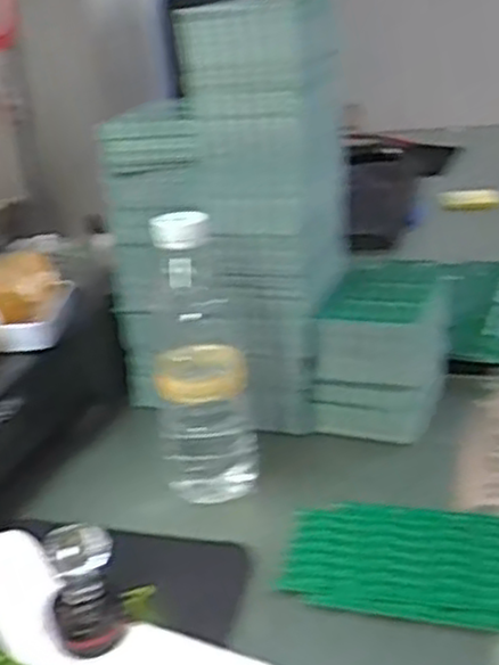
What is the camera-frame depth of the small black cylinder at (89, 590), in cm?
51.5
